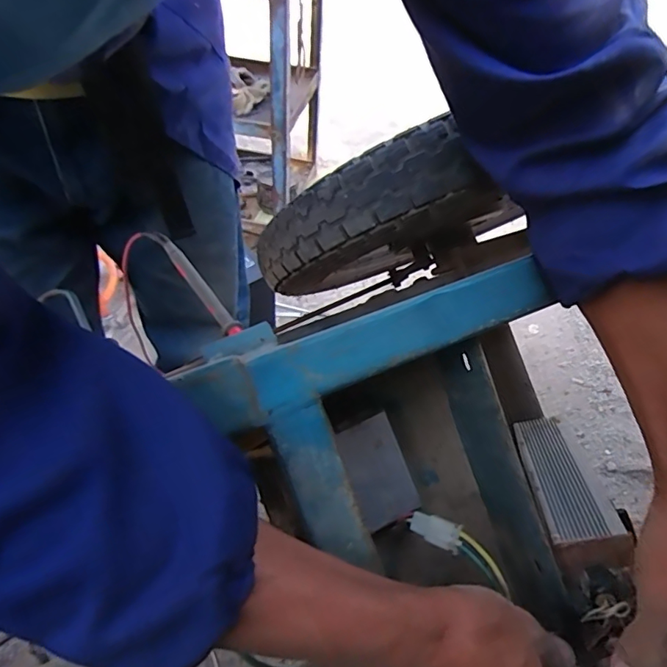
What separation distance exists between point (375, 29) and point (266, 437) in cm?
249.2

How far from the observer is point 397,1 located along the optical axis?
2237 millimetres

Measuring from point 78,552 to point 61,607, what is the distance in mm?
21

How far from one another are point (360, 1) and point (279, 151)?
139.3 cm

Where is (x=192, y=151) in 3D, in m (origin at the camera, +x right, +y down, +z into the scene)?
(-0.174, -0.224, 0.613)

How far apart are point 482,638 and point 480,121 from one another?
29.6 cm

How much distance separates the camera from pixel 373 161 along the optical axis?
1.329 ft

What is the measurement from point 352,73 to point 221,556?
8.452 ft

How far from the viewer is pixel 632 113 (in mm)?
270

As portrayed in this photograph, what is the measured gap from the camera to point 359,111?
2466mm

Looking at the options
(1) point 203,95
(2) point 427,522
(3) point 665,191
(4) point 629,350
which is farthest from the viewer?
(1) point 203,95

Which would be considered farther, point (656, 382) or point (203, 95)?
point (203, 95)

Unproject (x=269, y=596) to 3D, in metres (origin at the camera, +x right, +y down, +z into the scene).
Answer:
(-0.030, 0.122, 0.231)

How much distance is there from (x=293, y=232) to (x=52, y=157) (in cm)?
28.8

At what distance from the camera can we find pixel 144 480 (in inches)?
8.58

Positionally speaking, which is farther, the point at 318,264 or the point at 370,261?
the point at 370,261

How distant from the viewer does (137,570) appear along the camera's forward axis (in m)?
0.204

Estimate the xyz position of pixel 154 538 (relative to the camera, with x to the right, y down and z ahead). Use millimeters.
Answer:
(-76, 87, 210)

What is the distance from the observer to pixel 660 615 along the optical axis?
0.911 feet

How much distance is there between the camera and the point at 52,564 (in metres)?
0.192

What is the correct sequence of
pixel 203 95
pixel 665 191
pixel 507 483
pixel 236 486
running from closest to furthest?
pixel 236 486
pixel 665 191
pixel 507 483
pixel 203 95

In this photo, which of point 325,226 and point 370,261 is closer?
point 325,226

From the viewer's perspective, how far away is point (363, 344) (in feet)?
1.027
